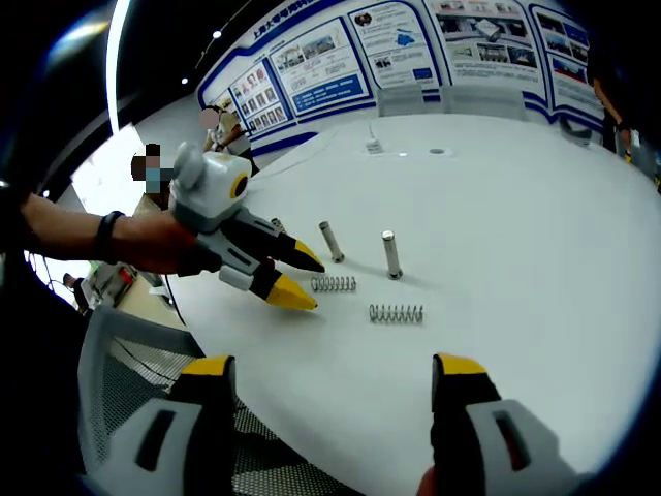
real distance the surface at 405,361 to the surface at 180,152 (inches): 10
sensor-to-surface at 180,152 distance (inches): 5
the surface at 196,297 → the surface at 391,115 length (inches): 80
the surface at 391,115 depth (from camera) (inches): 64
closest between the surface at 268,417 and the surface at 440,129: surface at 268,417
